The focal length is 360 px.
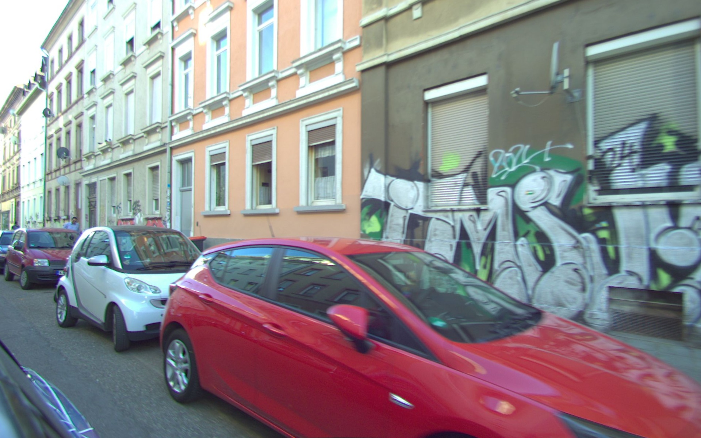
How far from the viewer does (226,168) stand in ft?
34.5

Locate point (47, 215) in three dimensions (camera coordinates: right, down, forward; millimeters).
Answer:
(-21466, -172, 26303)

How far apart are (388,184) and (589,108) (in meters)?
3.25

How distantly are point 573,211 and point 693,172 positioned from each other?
1.26m

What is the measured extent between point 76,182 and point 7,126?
101ft

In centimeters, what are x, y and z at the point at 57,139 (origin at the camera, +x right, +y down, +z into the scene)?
(-1960, -515, 2482)

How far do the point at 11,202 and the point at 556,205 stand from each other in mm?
49824

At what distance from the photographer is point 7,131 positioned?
135ft

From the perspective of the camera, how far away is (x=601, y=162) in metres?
4.84

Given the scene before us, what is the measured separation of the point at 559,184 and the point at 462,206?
140 centimetres

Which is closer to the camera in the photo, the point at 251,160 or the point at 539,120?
the point at 539,120

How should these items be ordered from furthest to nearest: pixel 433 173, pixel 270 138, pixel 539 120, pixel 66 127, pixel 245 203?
pixel 66 127 → pixel 245 203 → pixel 270 138 → pixel 433 173 → pixel 539 120

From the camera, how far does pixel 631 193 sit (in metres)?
4.64

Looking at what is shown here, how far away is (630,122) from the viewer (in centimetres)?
461

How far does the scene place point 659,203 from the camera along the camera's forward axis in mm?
4296

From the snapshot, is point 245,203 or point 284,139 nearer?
point 284,139

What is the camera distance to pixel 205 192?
11.3 metres

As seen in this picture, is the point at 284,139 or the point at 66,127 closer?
the point at 284,139

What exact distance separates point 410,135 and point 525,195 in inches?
87.1

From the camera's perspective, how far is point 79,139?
21.6m

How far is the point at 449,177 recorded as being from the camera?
6.26 metres

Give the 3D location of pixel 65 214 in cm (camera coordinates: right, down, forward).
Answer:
(-1766, -19, 2300)

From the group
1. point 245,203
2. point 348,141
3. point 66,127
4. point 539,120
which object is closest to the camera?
point 539,120
